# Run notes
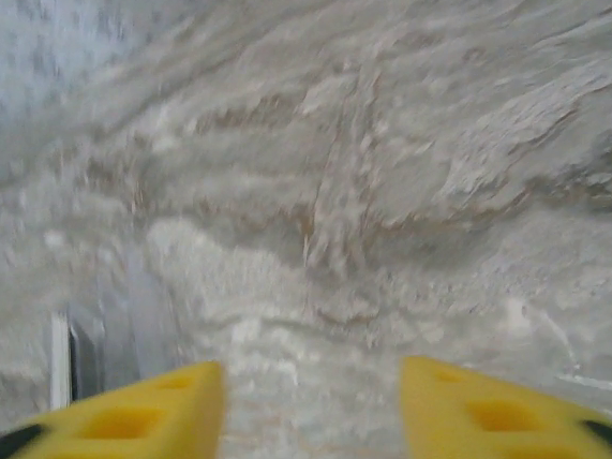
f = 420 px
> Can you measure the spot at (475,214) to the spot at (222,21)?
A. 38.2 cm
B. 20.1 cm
A
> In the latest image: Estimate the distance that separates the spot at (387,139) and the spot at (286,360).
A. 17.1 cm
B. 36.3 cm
A
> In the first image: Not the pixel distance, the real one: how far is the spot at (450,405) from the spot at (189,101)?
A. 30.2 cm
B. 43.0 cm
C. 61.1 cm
B
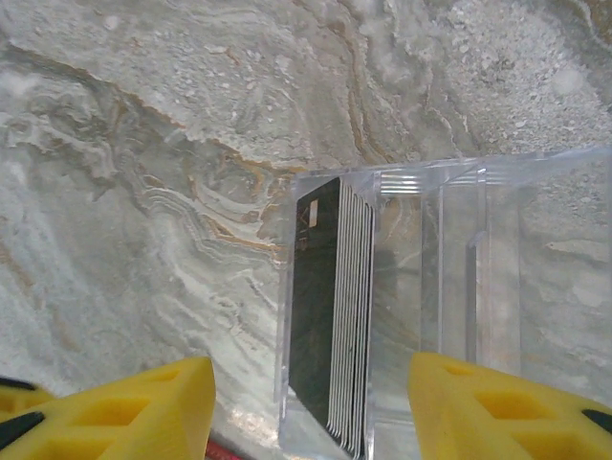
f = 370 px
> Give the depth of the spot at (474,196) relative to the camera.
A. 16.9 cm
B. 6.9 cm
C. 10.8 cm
A
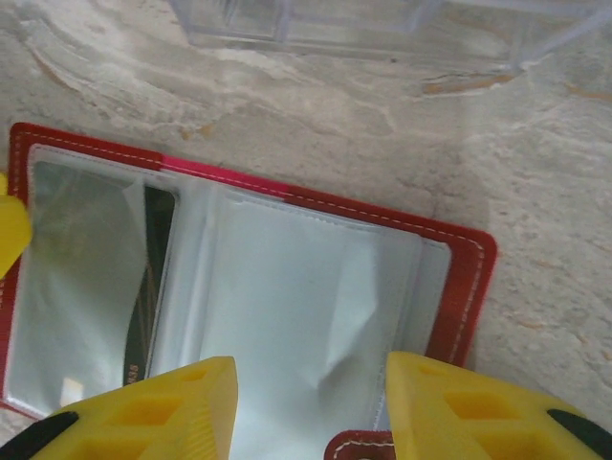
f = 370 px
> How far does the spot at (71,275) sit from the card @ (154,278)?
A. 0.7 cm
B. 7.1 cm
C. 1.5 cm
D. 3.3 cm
D
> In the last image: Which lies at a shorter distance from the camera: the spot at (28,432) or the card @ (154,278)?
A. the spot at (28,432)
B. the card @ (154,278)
A
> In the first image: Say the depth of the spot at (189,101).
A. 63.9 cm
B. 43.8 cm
B
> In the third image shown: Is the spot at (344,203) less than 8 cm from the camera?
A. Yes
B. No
B
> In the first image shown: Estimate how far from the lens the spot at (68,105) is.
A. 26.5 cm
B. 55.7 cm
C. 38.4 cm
B
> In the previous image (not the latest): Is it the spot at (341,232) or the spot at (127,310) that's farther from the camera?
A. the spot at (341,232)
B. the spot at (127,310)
B
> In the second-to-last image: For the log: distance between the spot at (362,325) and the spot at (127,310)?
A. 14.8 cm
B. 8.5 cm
A
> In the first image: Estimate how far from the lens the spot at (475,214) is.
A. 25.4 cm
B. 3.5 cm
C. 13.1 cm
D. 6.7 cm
A
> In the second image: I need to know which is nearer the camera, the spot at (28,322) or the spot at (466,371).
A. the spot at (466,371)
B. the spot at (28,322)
A
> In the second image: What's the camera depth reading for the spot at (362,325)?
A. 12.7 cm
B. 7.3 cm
A
